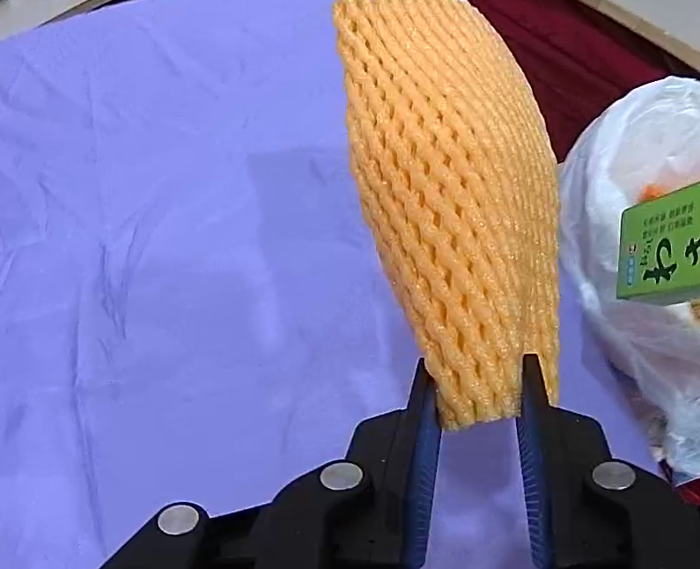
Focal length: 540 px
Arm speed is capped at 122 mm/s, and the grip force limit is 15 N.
What's the distance from my viewpoint to the purple tablecloth at (x=35, y=277)? Reply in plain English.
=> Around 30.6 centimetres.
By how much does the camera's distance to the surface at (x=556, y=88) exceed its distance to the surface at (x=324, y=190)? Reply in plain English.
=> Something like 26.8 centimetres.
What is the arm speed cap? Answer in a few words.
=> 122 mm/s
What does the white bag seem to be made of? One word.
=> Plastic
Please tell me whether the white trash bag at (x=696, y=365) or the surface at (x=443, y=87) is farther from the camera. Reply in plain English.
=> The white trash bag at (x=696, y=365), by depth.
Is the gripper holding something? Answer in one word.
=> Yes
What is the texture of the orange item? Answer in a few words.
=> Net-like mesh
